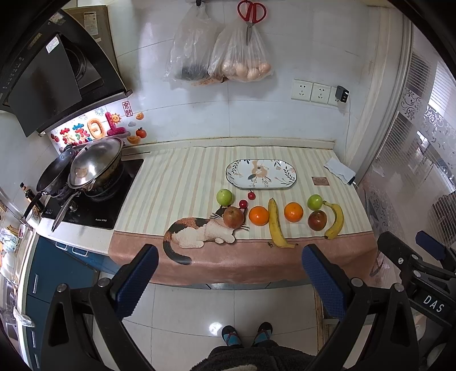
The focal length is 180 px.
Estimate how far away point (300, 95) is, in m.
0.61
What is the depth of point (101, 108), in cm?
62.7
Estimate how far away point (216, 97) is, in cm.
65.0
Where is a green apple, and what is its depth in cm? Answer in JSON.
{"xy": [225, 196], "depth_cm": 57.5}
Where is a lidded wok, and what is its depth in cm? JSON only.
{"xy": [95, 165], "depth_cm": 54.9}
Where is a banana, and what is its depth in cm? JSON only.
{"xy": [275, 224], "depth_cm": 52.0}
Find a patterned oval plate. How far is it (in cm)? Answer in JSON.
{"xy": [261, 178], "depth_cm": 68.2}
